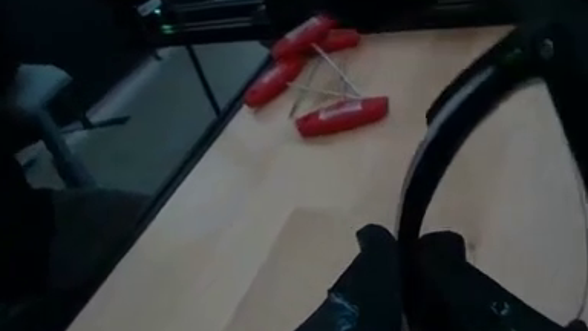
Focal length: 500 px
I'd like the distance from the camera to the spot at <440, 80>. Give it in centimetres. approx. 40.2 centimetres
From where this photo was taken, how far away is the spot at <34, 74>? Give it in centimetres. approx. 77.9 centimetres
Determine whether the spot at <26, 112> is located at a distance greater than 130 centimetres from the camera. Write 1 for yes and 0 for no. 0
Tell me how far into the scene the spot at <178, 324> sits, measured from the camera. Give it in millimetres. approx. 317 millimetres
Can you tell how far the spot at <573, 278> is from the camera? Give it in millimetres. approx. 237 millimetres
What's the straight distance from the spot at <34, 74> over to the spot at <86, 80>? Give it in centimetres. approx. 150.4 centimetres
